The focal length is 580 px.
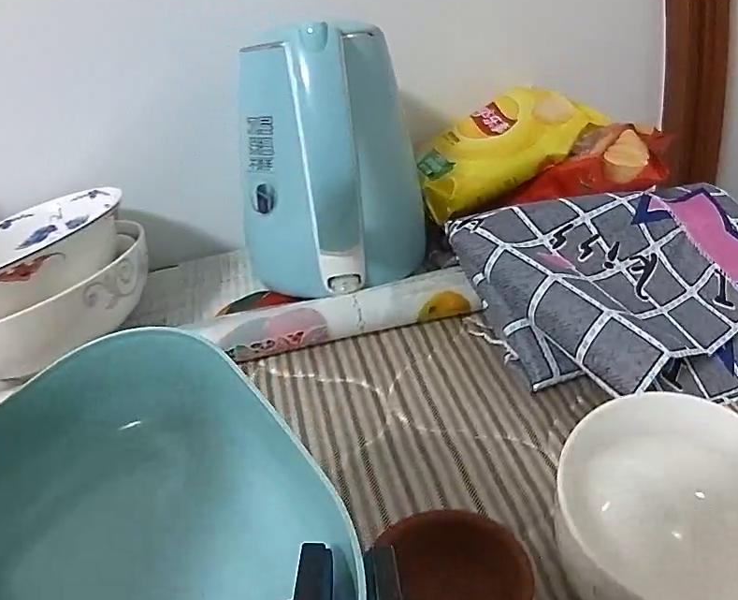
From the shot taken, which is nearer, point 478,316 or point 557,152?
point 478,316

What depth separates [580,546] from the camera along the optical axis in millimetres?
184

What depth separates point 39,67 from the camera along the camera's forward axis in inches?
16.93

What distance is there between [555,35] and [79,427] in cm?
57.0

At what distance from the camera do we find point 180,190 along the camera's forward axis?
52.2 cm

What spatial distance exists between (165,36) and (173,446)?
423 mm

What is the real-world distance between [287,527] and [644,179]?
1.306ft

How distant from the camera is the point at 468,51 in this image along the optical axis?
0.529 meters

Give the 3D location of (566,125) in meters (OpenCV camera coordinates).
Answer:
(0.167, -0.155, 0.461)

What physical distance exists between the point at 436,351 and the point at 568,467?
17.4 centimetres

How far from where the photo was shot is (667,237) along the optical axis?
38.7 cm

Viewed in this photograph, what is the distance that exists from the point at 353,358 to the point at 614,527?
0.682 feet

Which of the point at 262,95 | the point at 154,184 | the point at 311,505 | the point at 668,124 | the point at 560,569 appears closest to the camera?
the point at 311,505

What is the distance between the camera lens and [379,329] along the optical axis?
401 mm

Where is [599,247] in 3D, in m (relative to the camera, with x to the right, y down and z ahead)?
(0.160, -0.042, 0.383)

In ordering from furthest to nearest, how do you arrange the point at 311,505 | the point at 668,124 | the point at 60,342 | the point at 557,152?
the point at 668,124
the point at 557,152
the point at 60,342
the point at 311,505

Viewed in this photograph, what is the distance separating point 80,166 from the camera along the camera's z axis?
483mm

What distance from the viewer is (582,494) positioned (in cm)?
22.1

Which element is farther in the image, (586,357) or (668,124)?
(668,124)

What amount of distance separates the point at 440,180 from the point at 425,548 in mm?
323

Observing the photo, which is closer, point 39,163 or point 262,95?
point 262,95

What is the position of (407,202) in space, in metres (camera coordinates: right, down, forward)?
(0.029, -0.075, 0.435)

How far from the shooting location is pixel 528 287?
0.339 meters
